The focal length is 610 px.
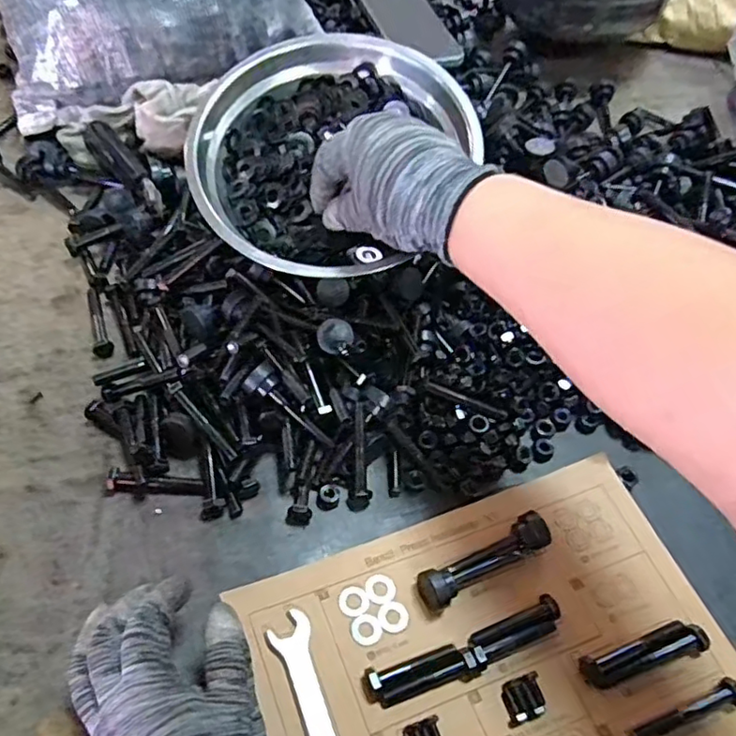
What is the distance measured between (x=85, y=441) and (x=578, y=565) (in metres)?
0.371

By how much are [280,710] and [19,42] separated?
0.633 m

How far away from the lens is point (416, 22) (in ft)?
2.543

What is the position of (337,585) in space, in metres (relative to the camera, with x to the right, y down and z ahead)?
(-0.021, 0.148, 0.398)

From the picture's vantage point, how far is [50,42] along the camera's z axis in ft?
1.961

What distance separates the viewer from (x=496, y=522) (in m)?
0.435

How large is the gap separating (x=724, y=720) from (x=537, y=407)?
24.2cm

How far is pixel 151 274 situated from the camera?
521mm

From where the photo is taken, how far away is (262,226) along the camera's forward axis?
48.4 cm

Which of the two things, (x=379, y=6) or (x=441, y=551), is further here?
(x=379, y=6)

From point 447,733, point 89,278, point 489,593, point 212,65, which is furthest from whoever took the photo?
point 212,65

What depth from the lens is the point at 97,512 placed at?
0.417 m

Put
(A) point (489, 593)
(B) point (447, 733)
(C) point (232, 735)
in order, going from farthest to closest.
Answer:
(A) point (489, 593) > (B) point (447, 733) > (C) point (232, 735)

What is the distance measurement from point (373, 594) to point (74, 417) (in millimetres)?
265

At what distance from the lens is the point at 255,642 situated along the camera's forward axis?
1.209ft

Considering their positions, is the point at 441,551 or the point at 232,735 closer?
the point at 232,735

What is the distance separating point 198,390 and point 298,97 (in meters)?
0.250

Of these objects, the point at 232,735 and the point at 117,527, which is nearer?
the point at 232,735

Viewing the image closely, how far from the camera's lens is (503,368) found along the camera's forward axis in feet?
1.605

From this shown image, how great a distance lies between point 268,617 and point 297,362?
0.594 ft

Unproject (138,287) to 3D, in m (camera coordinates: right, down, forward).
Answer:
(-0.195, -0.065, 0.522)

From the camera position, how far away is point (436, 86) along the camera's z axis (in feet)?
1.644

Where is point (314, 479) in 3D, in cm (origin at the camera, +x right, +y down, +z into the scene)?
(-3.9, 8.3, 43.8)
